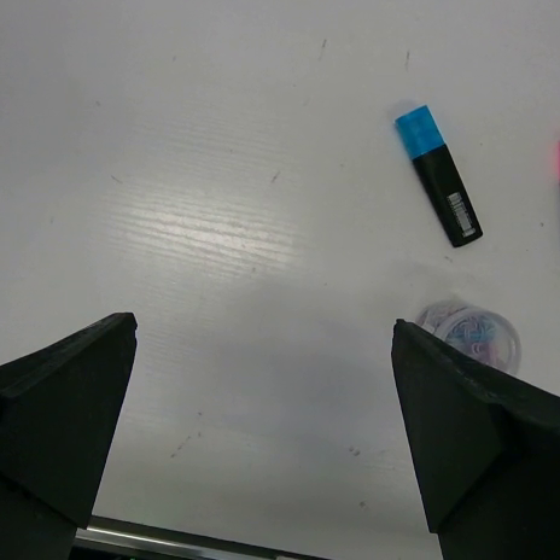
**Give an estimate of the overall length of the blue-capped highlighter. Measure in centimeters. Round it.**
10 centimetres.

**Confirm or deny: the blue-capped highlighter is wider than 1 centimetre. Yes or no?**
Yes.

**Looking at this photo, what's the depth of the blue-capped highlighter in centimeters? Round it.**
34 centimetres.

